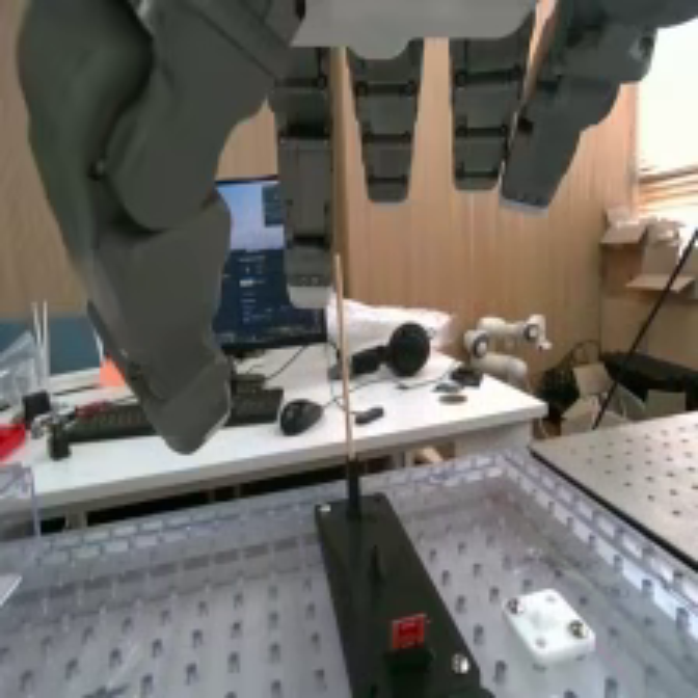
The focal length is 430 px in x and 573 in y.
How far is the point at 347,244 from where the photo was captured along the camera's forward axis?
2592 mm

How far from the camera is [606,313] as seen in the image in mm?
3085

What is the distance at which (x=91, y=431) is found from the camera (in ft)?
2.77

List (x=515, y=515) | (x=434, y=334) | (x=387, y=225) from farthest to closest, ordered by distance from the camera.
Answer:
(x=387, y=225), (x=434, y=334), (x=515, y=515)

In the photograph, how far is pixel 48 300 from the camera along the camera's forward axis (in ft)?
8.13

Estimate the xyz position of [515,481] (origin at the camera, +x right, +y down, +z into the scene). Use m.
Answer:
(0.163, 0.101, 0.428)

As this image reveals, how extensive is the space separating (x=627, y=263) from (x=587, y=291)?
287mm

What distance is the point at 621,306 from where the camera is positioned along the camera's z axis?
2.96 metres

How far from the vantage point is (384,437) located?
0.76 meters

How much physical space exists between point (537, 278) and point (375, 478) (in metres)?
2.85

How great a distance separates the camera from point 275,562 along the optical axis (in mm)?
341

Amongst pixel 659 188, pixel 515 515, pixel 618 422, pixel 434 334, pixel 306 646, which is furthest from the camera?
pixel 659 188

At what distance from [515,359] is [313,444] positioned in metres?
2.18

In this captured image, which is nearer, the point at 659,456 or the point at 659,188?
the point at 659,456

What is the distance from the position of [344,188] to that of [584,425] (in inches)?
64.56

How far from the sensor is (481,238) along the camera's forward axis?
282.1cm

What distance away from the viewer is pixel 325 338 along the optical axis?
106.2 cm

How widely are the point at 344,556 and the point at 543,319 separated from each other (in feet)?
8.85

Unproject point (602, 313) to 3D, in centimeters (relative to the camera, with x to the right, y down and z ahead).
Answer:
(183.3, -19.2, 311.9)

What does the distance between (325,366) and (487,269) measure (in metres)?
1.94

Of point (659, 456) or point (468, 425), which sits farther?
point (468, 425)

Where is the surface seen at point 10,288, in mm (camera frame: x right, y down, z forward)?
(-1968, -258, 2430)

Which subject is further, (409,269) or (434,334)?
(409,269)
